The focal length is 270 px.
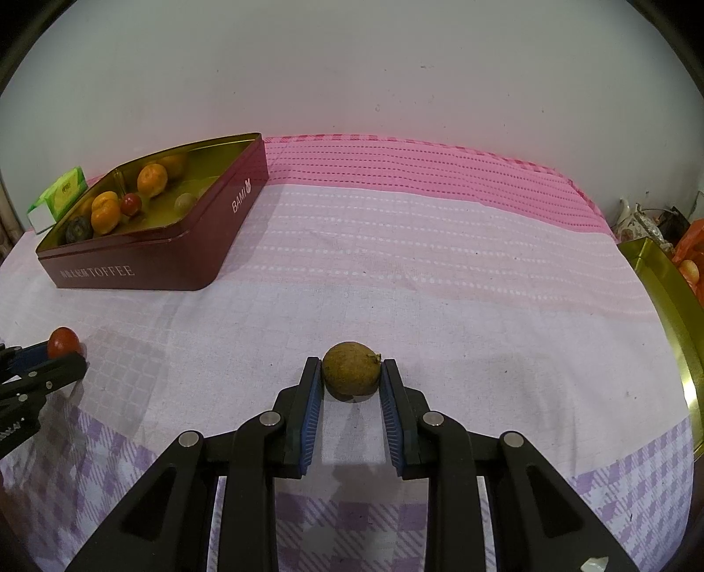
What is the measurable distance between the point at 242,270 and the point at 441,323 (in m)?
0.132

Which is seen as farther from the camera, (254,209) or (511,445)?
(254,209)

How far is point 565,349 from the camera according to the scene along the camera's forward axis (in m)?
0.138

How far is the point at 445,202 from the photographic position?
0.236m

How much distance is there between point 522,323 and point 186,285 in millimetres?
222

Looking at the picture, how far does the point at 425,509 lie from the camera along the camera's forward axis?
0.286 ft

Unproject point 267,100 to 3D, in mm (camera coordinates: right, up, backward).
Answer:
(-123, 290, -304)

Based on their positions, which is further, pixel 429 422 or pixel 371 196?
pixel 371 196

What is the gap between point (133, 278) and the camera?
0.149 meters

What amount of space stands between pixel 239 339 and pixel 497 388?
0.465ft

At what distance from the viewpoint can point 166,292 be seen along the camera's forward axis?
158mm

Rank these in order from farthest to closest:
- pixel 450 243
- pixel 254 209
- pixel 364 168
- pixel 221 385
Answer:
pixel 364 168 → pixel 254 209 → pixel 450 243 → pixel 221 385

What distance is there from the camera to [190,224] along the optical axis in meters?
0.133

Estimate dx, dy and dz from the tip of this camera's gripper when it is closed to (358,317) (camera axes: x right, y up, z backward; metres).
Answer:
(0.003, 0.026, -0.022)

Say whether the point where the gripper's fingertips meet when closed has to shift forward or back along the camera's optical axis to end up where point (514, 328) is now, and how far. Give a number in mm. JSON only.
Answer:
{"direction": "forward", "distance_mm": 19}

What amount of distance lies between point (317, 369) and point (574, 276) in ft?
0.769

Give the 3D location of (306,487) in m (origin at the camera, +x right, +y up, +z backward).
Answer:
(-0.019, -0.080, -0.094)

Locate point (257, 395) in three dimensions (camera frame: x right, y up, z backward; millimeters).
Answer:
(-45, -47, -120)

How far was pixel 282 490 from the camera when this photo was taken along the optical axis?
0.301 feet

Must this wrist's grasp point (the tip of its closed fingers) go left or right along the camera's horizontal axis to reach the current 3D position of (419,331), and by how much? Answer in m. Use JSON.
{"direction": "right", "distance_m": 0.036}

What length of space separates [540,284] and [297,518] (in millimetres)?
219

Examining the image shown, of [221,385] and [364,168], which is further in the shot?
[364,168]

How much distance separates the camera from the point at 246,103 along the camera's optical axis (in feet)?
1.003

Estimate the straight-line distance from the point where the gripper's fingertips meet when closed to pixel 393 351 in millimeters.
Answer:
24

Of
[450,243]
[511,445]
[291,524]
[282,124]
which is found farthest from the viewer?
[282,124]

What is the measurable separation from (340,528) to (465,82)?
0.465 metres

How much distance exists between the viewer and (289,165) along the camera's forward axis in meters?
0.279
